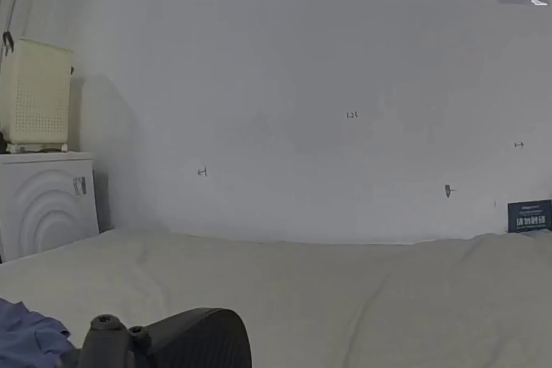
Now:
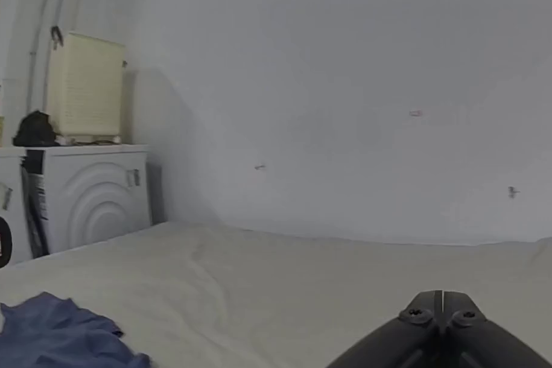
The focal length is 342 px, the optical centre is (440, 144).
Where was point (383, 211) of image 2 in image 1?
[322, 212]
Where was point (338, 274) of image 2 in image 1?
[275, 274]
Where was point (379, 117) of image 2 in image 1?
[315, 119]
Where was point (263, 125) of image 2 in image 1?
[204, 130]
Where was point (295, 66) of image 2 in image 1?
[235, 69]
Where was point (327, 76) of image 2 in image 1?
[265, 79]
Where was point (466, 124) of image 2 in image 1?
[401, 124]
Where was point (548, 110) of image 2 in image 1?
[482, 109]
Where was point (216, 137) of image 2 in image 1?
[160, 142]
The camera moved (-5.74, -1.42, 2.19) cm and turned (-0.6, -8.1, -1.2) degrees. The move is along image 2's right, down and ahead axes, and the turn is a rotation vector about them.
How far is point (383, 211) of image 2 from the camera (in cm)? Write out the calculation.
Match in image 1: (322, 212)
Lens distortion: too large to triangulate
Depth by eye ≈ 121.0 cm
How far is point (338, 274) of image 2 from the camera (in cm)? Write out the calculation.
Match in image 1: (275, 274)
Lens distortion: too large to triangulate
Depth by eye ≈ 81.9 cm
